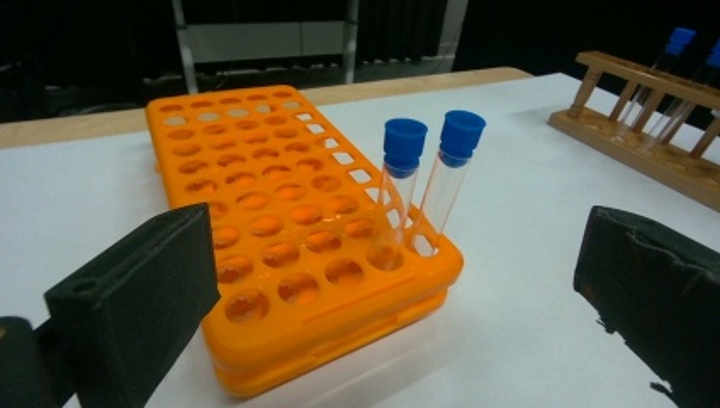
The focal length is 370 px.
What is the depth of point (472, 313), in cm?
21.9
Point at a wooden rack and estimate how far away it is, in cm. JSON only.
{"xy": [678, 167], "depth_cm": 36.5}
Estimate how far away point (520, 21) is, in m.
1.235
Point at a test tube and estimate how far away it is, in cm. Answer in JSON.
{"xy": [464, 124], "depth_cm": 14.4}
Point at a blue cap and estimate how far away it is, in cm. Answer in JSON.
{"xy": [406, 131], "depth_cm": 14.3}
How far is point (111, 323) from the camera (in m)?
0.055
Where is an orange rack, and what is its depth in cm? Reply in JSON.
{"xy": [255, 157], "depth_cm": 24.7}
